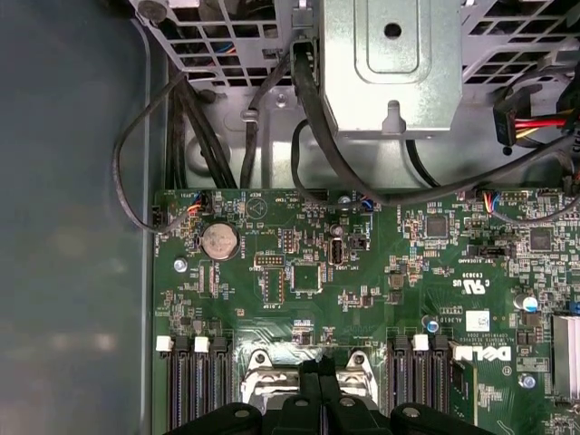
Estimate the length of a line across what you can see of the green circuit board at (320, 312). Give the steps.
True size: about 23.3 cm
Endpoints: (153, 312), (565, 312)
Apparent size = 565 - 153 = 412 px
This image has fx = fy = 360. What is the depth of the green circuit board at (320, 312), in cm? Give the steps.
Depth = focal length * true size / apparent size = 360 * 23.3 / 412 = 20.4 cm
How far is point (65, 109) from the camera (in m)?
0.137
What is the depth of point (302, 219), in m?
0.206
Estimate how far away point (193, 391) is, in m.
0.201
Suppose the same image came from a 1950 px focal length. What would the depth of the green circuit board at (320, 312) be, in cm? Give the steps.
Depth = focal length * true size / apparent size = 1950 * 23.3 / 412 = 110.3 cm
